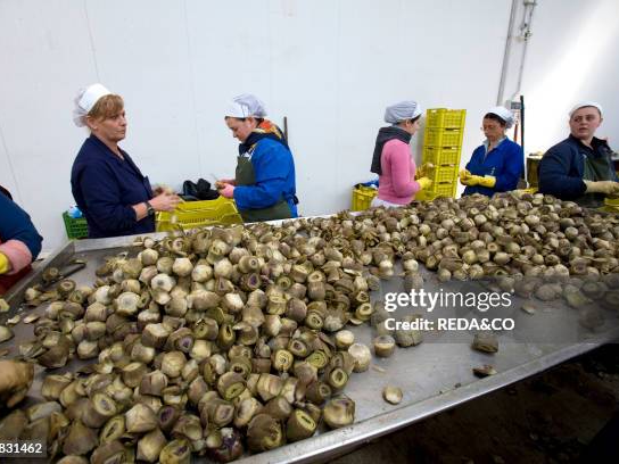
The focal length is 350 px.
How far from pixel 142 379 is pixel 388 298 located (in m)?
1.05

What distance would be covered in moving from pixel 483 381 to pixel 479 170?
2825 mm

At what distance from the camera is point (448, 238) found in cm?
207

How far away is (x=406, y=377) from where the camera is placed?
1.25 m

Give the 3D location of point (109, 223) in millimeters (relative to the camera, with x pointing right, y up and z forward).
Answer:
(-1222, 52, 2138)

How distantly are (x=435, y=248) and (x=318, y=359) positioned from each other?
1072mm

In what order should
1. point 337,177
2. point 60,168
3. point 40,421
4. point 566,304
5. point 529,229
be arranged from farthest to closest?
point 337,177 > point 60,168 > point 529,229 > point 566,304 > point 40,421

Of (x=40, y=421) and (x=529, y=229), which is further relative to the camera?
(x=529, y=229)

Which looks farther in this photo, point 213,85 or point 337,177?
point 337,177

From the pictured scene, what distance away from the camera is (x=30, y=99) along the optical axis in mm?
3414

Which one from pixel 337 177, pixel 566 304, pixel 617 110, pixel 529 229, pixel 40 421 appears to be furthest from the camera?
pixel 617 110

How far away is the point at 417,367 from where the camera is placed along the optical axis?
1.29m

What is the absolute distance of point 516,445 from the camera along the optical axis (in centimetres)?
210

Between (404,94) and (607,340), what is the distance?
473cm

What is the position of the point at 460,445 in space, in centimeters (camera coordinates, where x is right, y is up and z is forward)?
(91, -129, 213)

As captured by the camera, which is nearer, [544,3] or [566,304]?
[566,304]

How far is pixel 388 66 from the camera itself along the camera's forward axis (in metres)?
5.09

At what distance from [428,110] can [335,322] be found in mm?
4903

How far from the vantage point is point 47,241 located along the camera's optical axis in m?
3.83

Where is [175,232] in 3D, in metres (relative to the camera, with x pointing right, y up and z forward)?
(-0.73, 0.00, 1.92)

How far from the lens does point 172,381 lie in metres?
1.11

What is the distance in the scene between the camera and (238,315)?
134 cm

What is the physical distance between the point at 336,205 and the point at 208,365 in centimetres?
438
